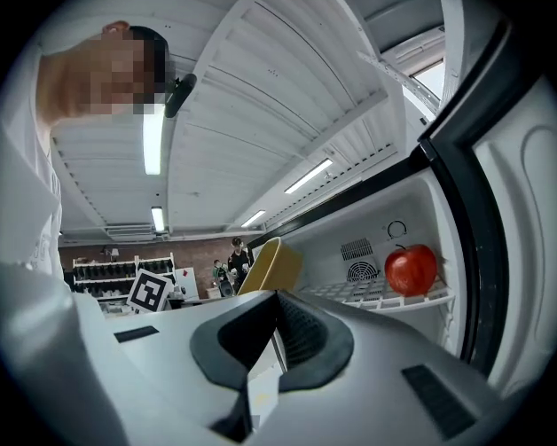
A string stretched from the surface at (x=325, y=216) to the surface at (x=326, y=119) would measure 2.30m.
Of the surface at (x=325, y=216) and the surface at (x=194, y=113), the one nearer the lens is the surface at (x=325, y=216).
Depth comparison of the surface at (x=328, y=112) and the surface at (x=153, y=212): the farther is the surface at (x=153, y=212).
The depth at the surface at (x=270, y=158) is 2.31m.
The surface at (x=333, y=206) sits 0.19m from the camera.
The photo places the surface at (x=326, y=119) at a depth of 1.71m.
